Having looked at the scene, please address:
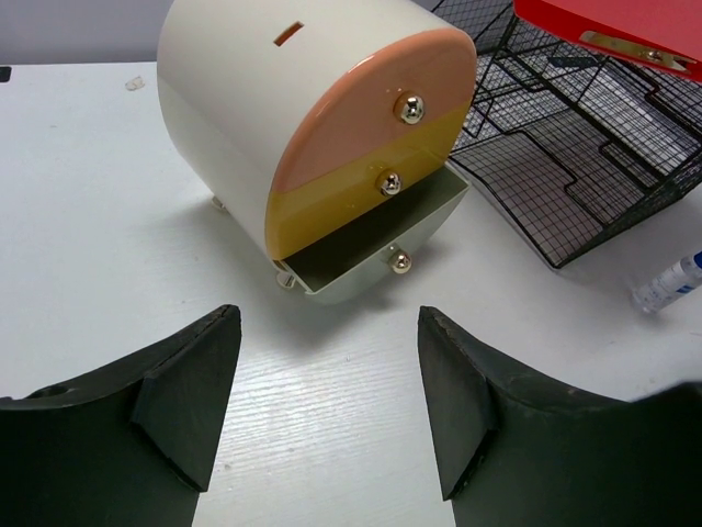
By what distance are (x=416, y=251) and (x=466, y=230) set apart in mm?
79

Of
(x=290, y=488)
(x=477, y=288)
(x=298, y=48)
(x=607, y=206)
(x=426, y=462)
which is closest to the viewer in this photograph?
(x=298, y=48)

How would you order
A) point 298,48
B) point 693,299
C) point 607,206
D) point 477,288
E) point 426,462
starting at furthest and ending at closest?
point 607,206 → point 693,299 → point 477,288 → point 426,462 → point 298,48

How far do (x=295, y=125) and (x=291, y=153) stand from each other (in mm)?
17

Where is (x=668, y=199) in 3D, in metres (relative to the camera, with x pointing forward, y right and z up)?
(0.599, 0.459, 0.096)

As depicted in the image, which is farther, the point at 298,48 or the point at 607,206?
the point at 607,206

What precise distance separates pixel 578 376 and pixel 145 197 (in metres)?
0.512

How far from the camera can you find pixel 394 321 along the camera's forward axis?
0.451 metres

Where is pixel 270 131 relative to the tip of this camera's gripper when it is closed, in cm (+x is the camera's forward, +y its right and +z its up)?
(12.6, -4.1, 10.4)

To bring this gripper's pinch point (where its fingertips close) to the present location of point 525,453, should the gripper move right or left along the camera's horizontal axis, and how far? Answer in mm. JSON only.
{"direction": "right", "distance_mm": 31}

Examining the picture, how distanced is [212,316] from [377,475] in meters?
0.297

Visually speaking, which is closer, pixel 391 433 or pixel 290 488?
pixel 290 488

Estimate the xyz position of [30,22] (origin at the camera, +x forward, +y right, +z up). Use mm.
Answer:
(550, -403, 316)

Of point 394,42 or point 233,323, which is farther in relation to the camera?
point 394,42

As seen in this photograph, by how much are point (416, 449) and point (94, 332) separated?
31.5 cm

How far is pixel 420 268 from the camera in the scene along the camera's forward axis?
492mm

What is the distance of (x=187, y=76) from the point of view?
0.315 m

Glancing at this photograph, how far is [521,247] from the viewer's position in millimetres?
532

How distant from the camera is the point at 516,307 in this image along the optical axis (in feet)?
1.580

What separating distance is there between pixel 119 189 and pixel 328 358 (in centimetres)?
30.9

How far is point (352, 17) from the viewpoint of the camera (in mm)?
278

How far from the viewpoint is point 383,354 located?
0.429 meters

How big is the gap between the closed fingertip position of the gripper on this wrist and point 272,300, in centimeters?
30.2

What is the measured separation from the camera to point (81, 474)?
0.207 feet

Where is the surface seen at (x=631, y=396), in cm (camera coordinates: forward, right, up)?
(44.4, 30.0, -13.4)

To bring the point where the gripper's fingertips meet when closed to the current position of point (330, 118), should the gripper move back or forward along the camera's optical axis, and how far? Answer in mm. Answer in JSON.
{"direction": "forward", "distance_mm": 121}

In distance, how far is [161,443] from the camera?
0.088 m
